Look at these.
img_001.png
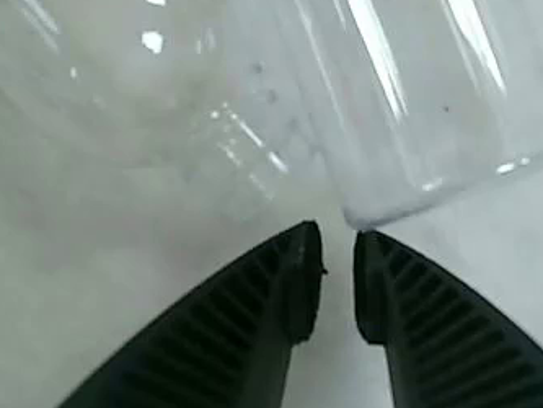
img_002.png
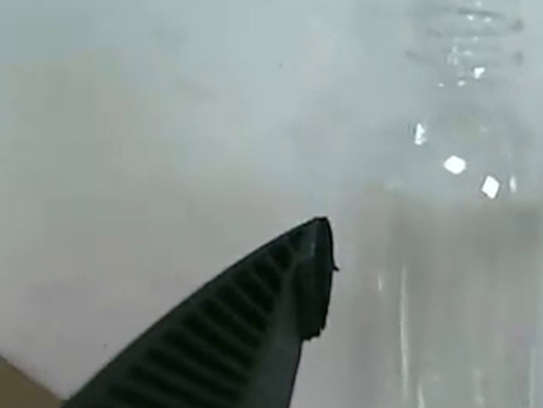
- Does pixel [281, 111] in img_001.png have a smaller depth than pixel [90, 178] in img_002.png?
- Yes
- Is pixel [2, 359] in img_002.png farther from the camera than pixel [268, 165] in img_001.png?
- Yes
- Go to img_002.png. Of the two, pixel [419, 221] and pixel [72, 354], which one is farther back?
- Pixel [72, 354]
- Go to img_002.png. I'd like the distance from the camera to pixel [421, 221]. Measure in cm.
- 16.2 centimetres
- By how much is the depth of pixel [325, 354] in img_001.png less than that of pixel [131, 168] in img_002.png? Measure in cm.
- 3.7 centimetres
